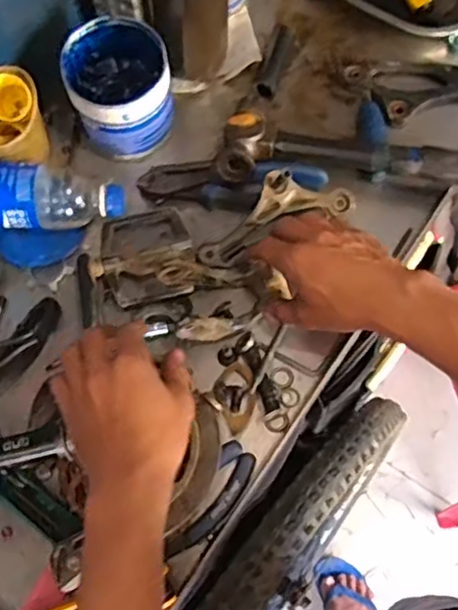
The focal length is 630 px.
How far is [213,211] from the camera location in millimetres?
677

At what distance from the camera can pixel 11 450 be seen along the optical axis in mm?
533

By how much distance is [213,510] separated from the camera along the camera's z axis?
55.6 cm

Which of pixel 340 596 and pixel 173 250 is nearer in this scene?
pixel 173 250

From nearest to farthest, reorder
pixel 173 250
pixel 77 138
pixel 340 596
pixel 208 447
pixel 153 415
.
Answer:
pixel 153 415 → pixel 208 447 → pixel 173 250 → pixel 77 138 → pixel 340 596

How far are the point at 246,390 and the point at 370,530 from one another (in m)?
0.877

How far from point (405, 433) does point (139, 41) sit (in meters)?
1.028

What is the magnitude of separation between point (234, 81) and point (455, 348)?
432mm

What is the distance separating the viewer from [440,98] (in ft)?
2.323

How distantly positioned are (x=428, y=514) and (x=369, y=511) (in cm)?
12.7

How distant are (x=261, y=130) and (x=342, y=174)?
0.327 feet

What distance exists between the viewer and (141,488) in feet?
1.340

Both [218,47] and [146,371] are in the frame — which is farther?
[218,47]

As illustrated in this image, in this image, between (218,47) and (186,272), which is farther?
(218,47)

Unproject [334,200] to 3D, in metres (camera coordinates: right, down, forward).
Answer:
(0.104, -0.101, 0.643)

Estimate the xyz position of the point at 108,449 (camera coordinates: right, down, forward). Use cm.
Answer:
(-8.2, 9.9, 42.2)

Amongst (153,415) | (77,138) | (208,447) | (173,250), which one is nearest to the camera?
(153,415)

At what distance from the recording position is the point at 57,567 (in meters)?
0.509

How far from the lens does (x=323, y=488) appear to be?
0.737m

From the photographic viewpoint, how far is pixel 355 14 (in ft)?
2.513

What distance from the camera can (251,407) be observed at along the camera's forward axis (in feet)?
1.942

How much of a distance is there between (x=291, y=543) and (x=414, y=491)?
74.1cm

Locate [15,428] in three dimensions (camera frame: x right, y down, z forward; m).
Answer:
(-0.205, 0.120, 0.600)
